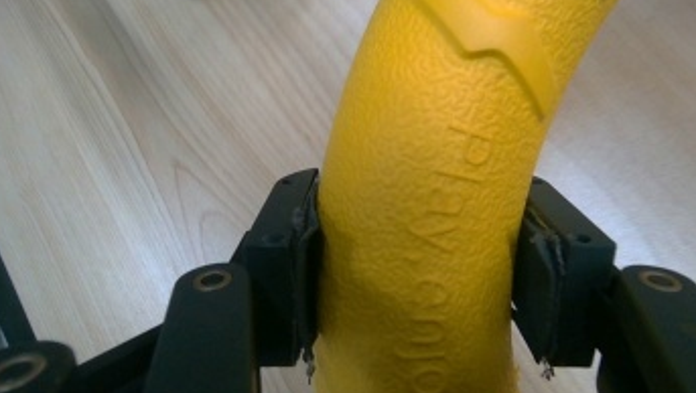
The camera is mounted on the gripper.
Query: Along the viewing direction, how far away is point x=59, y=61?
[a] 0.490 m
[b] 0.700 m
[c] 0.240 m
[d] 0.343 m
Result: [c] 0.240 m
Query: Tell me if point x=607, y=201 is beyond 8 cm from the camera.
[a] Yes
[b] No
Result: [a] Yes
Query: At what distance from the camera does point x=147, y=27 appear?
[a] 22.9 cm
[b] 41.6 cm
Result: [a] 22.9 cm
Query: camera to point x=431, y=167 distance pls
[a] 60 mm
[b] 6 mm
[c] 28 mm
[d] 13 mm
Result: [a] 60 mm
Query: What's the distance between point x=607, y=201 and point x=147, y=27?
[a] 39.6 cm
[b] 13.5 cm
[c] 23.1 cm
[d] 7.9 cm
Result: [c] 23.1 cm
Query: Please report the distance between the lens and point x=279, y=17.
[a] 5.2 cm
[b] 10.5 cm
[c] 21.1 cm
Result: [c] 21.1 cm
